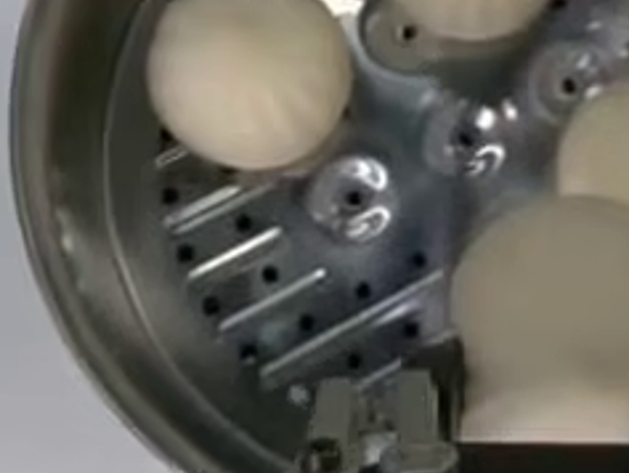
> Less than 20 centimetres between the lens and the tray located at [264, 261]? Write 1 for yes and 0 for no.
0
> Camera-to-point at [603, 285] range in cm? No need to be exact.
22 centimetres
> Tell me the distance between the tray located at [264, 261] and the point at [524, 102]. I need it in cm. No need to be exact.
12 centimetres
